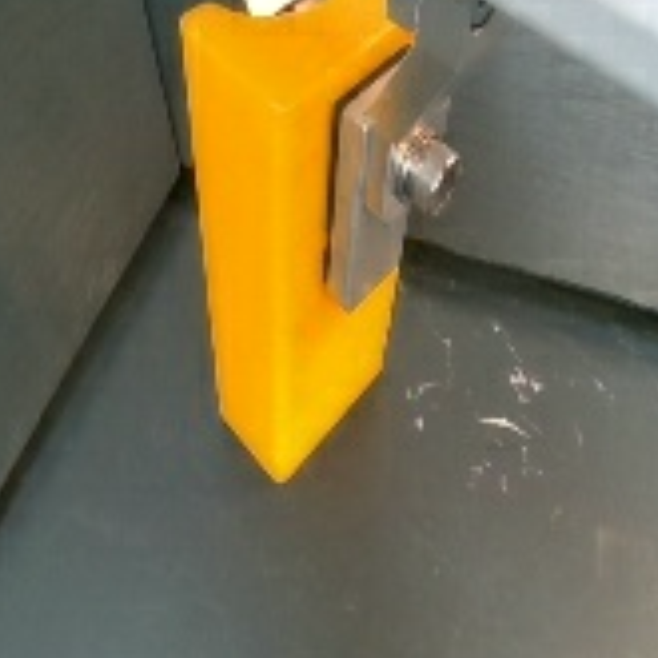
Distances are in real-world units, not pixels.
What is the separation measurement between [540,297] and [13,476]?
0.177m

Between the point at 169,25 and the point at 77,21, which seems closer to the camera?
the point at 77,21

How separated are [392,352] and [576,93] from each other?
0.278ft

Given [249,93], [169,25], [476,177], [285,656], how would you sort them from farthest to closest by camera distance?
1. [169,25]
2. [476,177]
3. [285,656]
4. [249,93]

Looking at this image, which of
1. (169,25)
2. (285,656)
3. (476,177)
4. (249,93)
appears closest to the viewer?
(249,93)

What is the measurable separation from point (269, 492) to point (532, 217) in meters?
0.109

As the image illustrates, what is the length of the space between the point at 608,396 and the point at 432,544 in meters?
0.070

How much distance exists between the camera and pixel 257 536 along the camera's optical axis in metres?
0.175

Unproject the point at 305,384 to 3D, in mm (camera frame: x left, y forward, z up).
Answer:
(7, 165, -11)

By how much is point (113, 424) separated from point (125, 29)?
0.113 meters

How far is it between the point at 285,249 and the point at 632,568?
0.118 meters

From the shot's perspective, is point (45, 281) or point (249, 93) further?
point (45, 281)

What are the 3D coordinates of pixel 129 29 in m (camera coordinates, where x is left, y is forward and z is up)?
(0.075, 0.230, 0.084)

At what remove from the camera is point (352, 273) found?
13.7 cm

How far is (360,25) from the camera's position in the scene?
0.402 feet

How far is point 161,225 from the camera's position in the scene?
0.775 feet

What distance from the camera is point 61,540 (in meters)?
0.172

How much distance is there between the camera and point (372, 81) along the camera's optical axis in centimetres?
12.2

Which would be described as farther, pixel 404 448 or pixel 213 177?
pixel 404 448

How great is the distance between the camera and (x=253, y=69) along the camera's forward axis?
11.4cm

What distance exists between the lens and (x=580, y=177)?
0.207 metres

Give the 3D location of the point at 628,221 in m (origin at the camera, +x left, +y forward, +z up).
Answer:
(-0.094, 0.204, 0.025)

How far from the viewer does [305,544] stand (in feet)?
0.571
